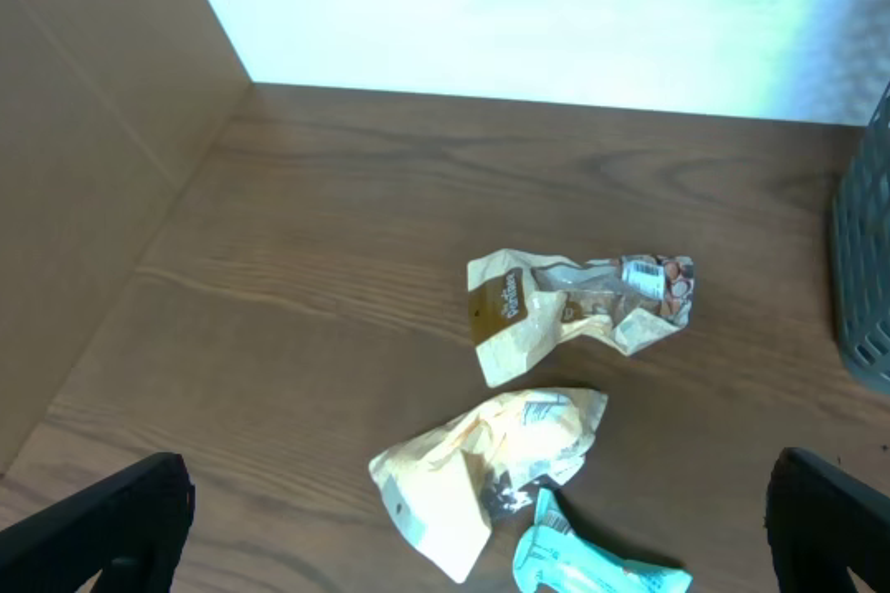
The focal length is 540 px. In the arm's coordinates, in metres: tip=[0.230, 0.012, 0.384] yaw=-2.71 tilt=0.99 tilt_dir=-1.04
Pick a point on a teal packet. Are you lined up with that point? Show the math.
Teal packet: at (561, 562)
Spot straight below the gripper: (513, 582)
Gap right in the picture ≈ 0.037 m
Gap up in the picture ≈ 0.011 m
Picture right, in the arm's axes = (cos(yaw), sin(yaw)) = (cos(-2.71), sin(-2.71)) = (-0.908, -0.418)
Picture up, in the arm's axes = (-sin(yaw), cos(yaw)) = (0.418, -0.908)
Move = gap right × picture right + gap up × picture up = 0.037 × (-0.908, -0.418) + 0.011 × (0.418, -0.908) = (-0.029, -0.025) m
Target = tip + move = (0.230, 0.012) + (-0.029, -0.025) = (0.201, -0.013) m
Distance to move = √((-0.029)² + (-0.025)²) = 0.038 m
Lined up (within 0.02 m)? 0.038 ≥ 0.02, so no
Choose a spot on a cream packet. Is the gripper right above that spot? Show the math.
Cream packet: at (546, 300)
Spot straight below the gripper: (513, 582)
Gap right in the picture ≈ 0.044 m
Gap up in the picture ≈ 0.223 m
Picture right, in the arm's axes = (cos(yaw), sin(yaw)) = (cos(-2.71), sin(-2.71)) = (-0.908, -0.418)
Picture up, in the arm's axes = (-sin(yaw), cos(yaw)) = (0.418, -0.908)
Move = gap right × picture right + gap up × picture up = 0.044 × (-0.908, -0.418) + 0.223 × (0.418, -0.908) = (0.053, -0.221) m
Target = tip + move = (0.230, 0.012) + (0.053, -0.221) = (0.283, -0.209) m
Distance to move = √(0.053² + (-0.221)²) = 0.227 m
Lined up (within 0.02 m)? 0.227 ≥ 0.02, so no
